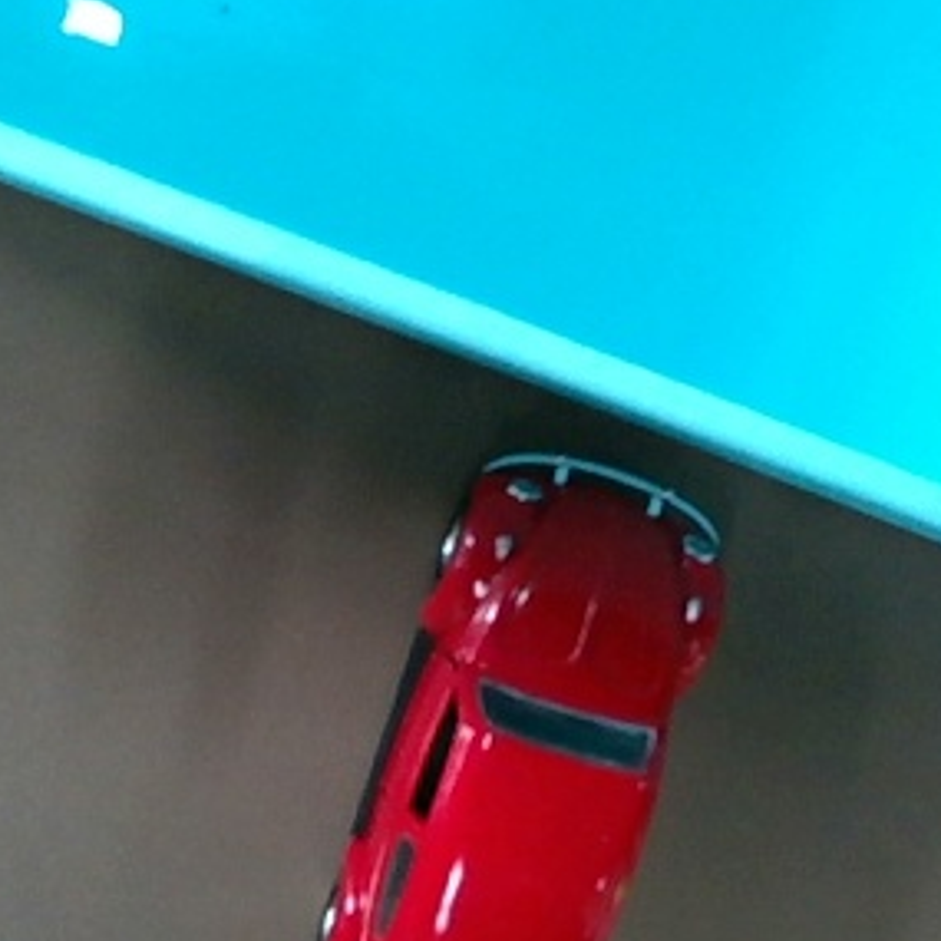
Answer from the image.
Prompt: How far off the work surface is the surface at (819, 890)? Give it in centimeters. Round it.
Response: 0

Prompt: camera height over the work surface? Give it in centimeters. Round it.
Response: 23

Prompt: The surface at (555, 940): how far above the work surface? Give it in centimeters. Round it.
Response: 3

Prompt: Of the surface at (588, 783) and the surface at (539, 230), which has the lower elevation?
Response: surface at (539, 230)

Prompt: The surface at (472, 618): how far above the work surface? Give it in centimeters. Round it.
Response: 2

